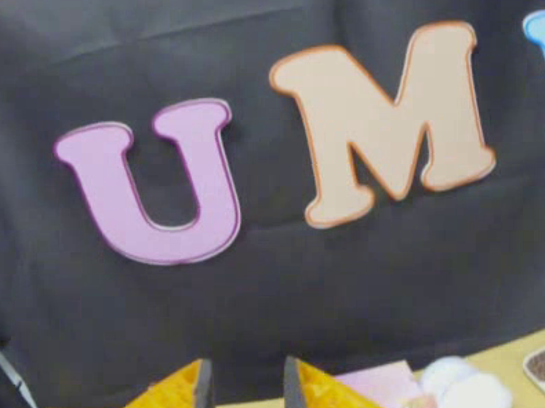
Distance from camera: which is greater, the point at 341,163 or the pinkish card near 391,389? That would be the point at 341,163.
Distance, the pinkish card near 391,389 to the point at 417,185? I get 37.7 centimeters.
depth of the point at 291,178 Roughly 73.3 centimeters from the viewpoint.
